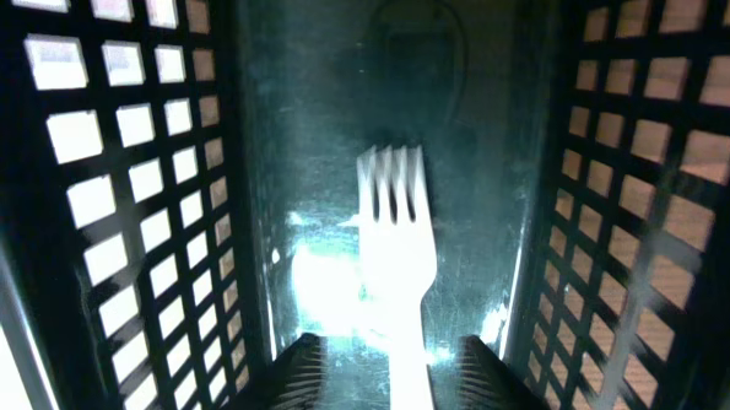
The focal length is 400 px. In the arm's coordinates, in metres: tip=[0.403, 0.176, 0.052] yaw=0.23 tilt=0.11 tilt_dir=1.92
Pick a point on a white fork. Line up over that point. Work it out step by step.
White fork: at (396, 232)
Spot straight below the gripper: (391, 261)
Gap right in the picture ≈ 0.002 m
Gap up in the picture ≈ 0.012 m
Picture right, in the arm's axes = (cos(yaw), sin(yaw)) = (cos(0.23), sin(0.23)) = (0.974, 0.228)
Picture up, in the arm's axes = (-sin(yaw), cos(yaw)) = (-0.228, 0.974)
Move = gap right · picture right + gap up · picture up = 0.002 · (0.974, 0.228) + 0.012 · (-0.228, 0.974) = (-0.001, 0.012) m
Goal = tip + move = (0.403, 0.176) + (-0.001, 0.012) = (0.402, 0.188) m
Length of the move = √((-0.001)² + 0.012²) = 0.012 m
Lined up already (within 0.02 m)? 0.012 < 0.02, so yes
